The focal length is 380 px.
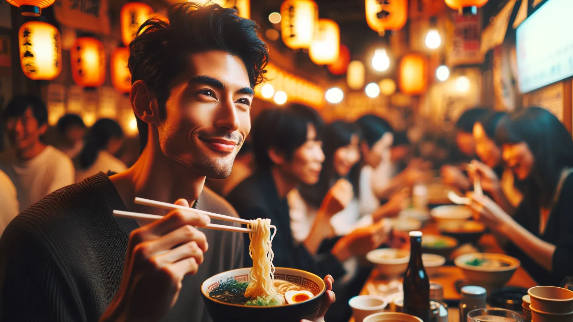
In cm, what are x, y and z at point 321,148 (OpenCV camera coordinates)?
(38, -14, 408)

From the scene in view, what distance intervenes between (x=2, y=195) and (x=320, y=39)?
5408mm

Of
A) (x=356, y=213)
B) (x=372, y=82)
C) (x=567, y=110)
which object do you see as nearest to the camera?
(x=567, y=110)

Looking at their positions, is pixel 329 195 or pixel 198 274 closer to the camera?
pixel 198 274

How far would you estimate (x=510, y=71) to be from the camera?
5.77 meters

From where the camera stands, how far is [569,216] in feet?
9.55

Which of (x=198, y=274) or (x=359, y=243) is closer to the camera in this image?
(x=198, y=274)

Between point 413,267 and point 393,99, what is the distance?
1505 centimetres

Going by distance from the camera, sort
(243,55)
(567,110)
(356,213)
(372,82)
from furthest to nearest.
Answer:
(372,82)
(356,213)
(567,110)
(243,55)

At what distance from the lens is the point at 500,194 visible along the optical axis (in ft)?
15.5

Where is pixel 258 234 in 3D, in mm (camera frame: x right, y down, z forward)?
(-120, 317, 1639)

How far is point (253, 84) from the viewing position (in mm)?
1951

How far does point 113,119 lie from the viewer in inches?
280

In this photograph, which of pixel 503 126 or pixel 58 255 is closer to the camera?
pixel 58 255

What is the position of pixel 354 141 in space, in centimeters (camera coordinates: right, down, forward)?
(92, -26, 509)

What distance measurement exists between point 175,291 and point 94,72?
5050 millimetres

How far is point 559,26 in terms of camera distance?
2.99 meters

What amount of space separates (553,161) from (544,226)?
0.60 m

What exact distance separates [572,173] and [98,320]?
3290 millimetres

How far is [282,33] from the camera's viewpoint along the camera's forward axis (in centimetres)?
558

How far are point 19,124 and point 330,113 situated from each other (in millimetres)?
13539

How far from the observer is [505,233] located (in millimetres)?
3525

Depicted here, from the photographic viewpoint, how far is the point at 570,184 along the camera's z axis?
2.91 m
